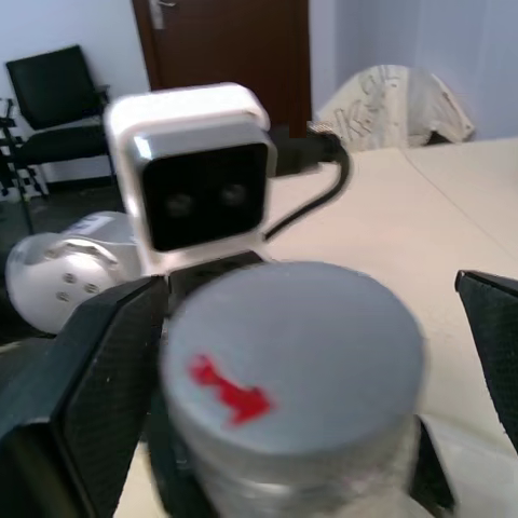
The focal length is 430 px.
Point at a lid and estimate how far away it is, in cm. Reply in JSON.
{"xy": [291, 350], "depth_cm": 7.3}
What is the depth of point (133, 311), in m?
0.08
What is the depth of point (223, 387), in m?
0.07
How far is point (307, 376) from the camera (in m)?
0.07
